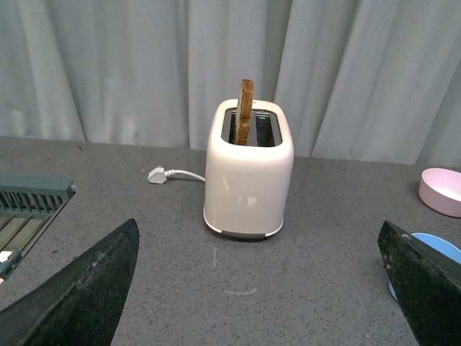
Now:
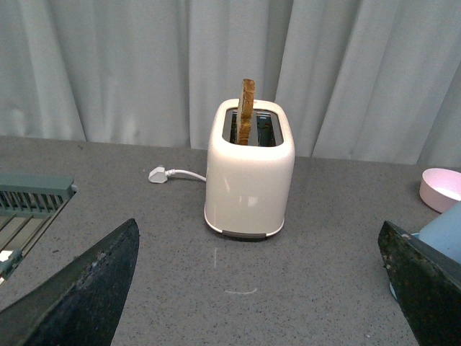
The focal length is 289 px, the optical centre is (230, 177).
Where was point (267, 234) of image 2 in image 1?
[266, 234]
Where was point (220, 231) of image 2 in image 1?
[219, 231]
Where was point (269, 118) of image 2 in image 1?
[268, 118]
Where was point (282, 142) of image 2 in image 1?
[281, 142]
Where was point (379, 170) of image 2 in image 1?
[378, 170]
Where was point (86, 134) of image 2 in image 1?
[85, 134]
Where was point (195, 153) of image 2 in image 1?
[194, 154]
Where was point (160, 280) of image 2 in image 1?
[160, 281]
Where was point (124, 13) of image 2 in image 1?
[123, 13]
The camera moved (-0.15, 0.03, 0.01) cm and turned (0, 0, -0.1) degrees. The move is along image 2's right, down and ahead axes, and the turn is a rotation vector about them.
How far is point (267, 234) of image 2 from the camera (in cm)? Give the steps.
Same point in image 1: (266, 234)
Lens distortion: small
With the camera's turn undone = (266, 234) rotated by (0, 0, 0.1) degrees = (266, 234)
Disparity in x = 266 - 267 = -1 px, too small to triangulate
Depth ≈ 46.1 cm
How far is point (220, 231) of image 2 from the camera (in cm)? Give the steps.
Same point in image 1: (219, 231)
Lens distortion: small
With the camera's turn undone = (219, 231) rotated by (0, 0, 0.1) degrees = (219, 231)
Disparity in x = 219 - 220 = -1 px, too small to triangulate
Depth ≈ 45.8 cm
